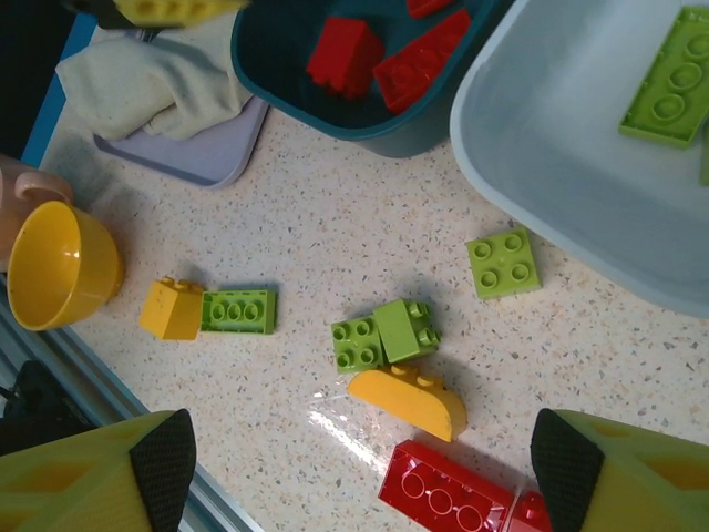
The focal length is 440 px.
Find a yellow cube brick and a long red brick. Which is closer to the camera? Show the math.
Yellow cube brick: at (172, 309), depth ≈ 32.2 cm
Long red brick: at (443, 488), depth ≈ 22.4 cm
Comparison: 22.4 < 32.2
Answer: long red brick
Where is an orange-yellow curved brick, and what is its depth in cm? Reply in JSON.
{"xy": [409, 402], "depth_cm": 22.8}
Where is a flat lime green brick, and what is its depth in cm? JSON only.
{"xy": [670, 93], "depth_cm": 20.8}
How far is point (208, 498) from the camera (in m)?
0.323
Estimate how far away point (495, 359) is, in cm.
24.1
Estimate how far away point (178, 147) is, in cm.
38.8
